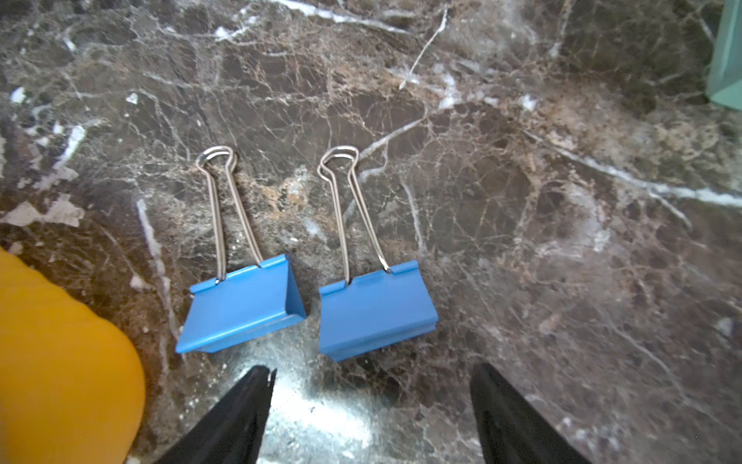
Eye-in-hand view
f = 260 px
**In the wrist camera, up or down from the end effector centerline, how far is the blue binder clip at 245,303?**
0.2 inches up

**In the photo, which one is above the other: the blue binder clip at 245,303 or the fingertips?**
The blue binder clip at 245,303

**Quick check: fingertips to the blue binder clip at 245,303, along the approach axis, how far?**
1.3 inches

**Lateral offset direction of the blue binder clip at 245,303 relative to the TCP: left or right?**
Left

